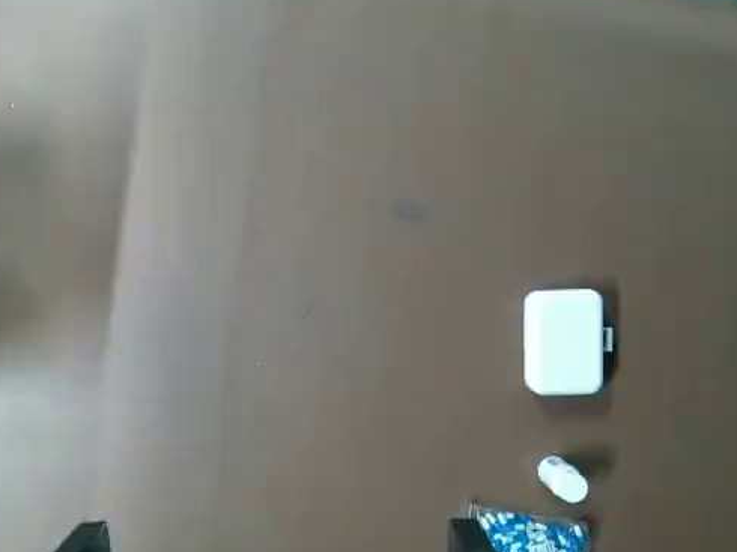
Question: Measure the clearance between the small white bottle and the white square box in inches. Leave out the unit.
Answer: 2.7

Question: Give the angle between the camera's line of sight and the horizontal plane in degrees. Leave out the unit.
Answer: 86

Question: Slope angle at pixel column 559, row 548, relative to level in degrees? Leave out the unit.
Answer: 3

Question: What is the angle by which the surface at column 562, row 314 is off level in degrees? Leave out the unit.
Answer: 3

